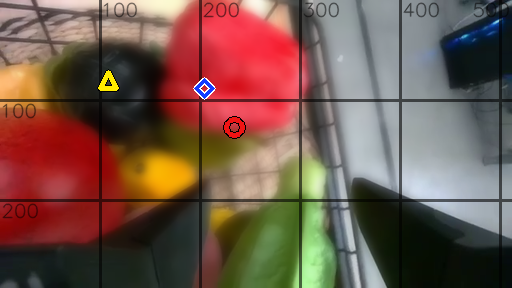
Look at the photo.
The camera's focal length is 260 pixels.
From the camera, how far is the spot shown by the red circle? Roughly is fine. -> 6 inches
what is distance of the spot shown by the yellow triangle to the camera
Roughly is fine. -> 5 inches
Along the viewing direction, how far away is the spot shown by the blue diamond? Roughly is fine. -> 5 inches
